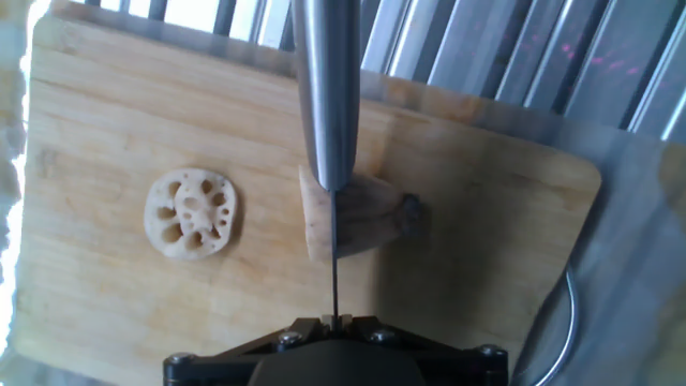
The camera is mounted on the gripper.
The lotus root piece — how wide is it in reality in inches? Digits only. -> 2.0
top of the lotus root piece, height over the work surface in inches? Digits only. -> 1.5
